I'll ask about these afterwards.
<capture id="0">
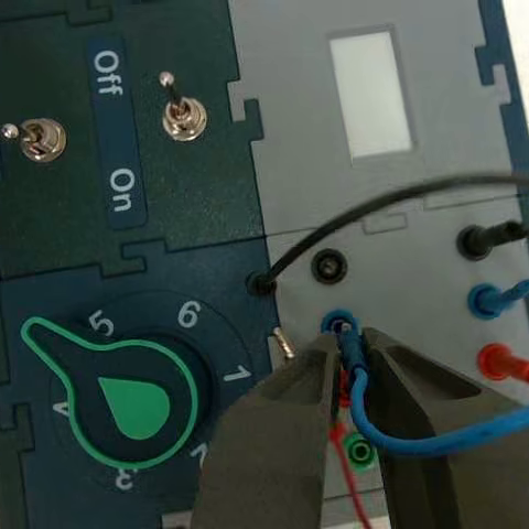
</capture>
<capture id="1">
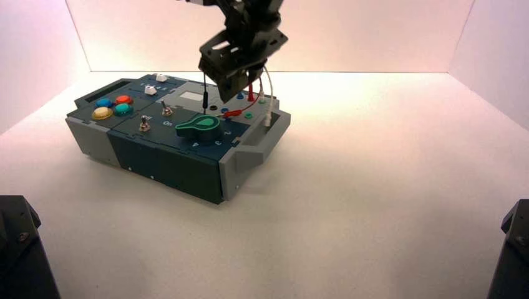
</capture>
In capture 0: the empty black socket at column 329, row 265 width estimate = 14 mm.
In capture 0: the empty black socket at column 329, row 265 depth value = 175 mm.
